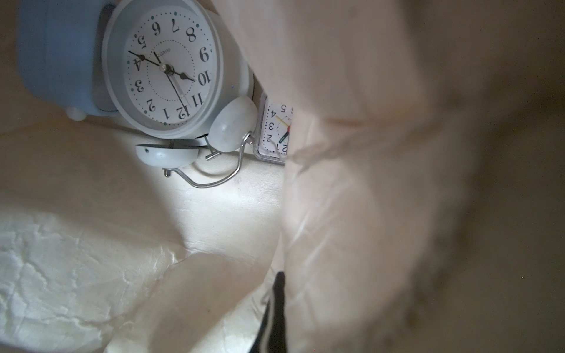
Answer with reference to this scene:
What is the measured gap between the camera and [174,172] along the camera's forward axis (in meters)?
0.214

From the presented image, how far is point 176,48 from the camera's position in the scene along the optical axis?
0.166m

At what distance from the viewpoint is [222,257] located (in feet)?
0.664

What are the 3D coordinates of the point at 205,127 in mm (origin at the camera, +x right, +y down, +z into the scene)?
(-67, -37, 167)

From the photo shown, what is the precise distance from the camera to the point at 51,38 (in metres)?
0.141

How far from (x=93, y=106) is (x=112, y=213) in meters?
0.117

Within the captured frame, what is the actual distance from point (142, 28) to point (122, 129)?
0.114 m

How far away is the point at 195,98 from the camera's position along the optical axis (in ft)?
0.533

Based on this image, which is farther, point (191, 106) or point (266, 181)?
point (266, 181)

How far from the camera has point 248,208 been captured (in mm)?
201

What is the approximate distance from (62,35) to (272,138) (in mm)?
167

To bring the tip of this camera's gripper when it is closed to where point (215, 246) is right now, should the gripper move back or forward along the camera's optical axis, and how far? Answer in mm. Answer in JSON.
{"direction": "forward", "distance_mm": 109}

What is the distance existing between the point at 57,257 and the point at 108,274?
0.072 meters

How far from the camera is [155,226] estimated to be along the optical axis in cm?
21.5

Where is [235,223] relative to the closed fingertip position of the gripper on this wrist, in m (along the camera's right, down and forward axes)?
(-0.051, -0.003, 0.107)

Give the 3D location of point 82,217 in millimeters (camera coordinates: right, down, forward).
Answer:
(-235, 47, 230)

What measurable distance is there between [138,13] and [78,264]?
257mm

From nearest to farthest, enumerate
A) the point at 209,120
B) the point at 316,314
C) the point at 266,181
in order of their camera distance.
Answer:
1. the point at 316,314
2. the point at 209,120
3. the point at 266,181

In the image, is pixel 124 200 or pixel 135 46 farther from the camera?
pixel 124 200

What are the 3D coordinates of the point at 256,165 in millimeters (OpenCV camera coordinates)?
(-28, -8, 200)

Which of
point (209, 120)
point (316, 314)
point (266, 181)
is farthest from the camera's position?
point (266, 181)

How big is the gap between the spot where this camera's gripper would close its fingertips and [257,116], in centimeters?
13.4

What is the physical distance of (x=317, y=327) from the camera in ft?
0.354

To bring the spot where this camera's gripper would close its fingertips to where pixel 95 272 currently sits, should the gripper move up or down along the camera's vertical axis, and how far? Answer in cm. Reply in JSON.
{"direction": "down", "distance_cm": 5.4}

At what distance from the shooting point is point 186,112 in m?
0.165

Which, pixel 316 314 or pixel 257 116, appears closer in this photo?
pixel 316 314

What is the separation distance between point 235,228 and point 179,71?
0.142 meters
